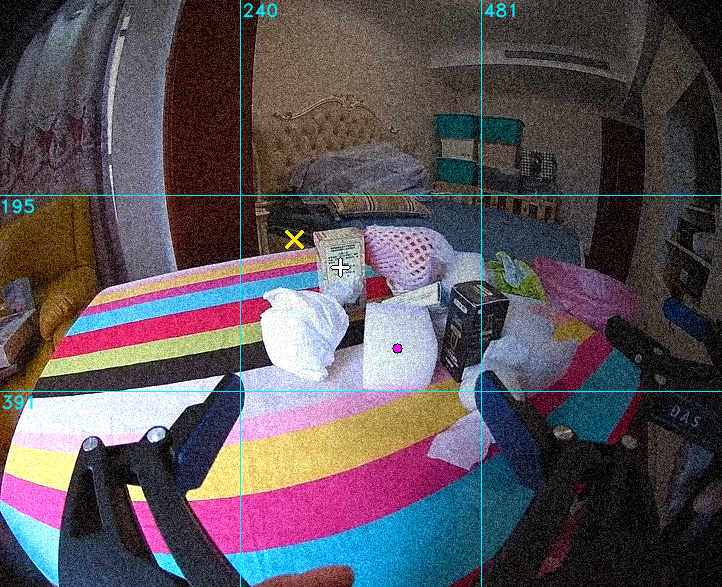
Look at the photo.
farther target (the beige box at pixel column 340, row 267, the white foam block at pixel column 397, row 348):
the beige box
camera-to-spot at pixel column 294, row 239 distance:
177.1 centimetres
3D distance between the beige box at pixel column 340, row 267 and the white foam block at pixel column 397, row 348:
13.4 centimetres
